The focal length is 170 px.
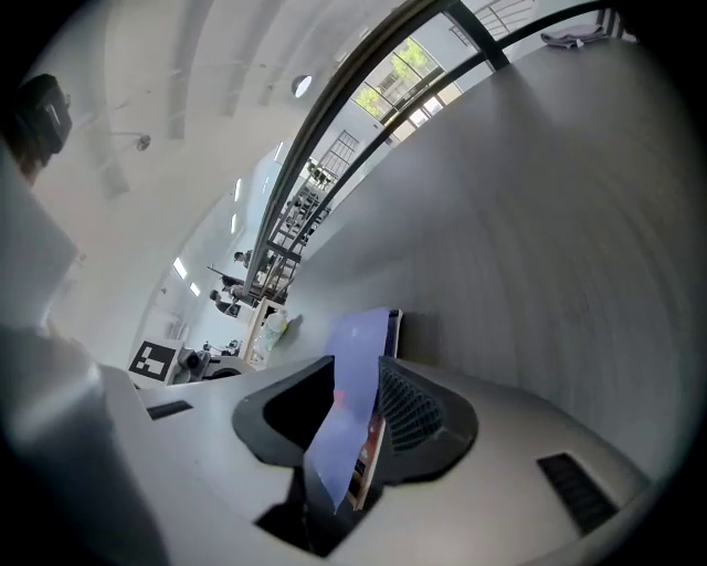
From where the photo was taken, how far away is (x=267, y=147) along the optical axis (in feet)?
10.608

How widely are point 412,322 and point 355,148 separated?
7.885 m

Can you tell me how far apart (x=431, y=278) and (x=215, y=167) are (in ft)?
13.072

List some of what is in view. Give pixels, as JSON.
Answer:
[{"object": "notebook", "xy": [359, 366]}]

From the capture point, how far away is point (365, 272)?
28.4 cm

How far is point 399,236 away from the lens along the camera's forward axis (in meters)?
0.246

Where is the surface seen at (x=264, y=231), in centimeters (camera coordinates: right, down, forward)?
(-59.0, -30.0, 98.2)

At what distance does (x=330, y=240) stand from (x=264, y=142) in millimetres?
4763

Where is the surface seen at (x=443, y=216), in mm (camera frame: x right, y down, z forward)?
(109, -76, 186)

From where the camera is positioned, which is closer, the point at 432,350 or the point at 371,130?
the point at 432,350

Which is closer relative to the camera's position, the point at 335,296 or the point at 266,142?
the point at 335,296

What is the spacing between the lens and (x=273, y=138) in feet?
11.205

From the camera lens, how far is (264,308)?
5.643 feet

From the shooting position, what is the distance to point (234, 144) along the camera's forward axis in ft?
8.473

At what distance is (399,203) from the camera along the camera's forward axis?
0.934ft

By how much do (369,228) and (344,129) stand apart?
8.026 m

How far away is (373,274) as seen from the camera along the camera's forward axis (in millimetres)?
260

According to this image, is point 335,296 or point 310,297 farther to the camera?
point 310,297
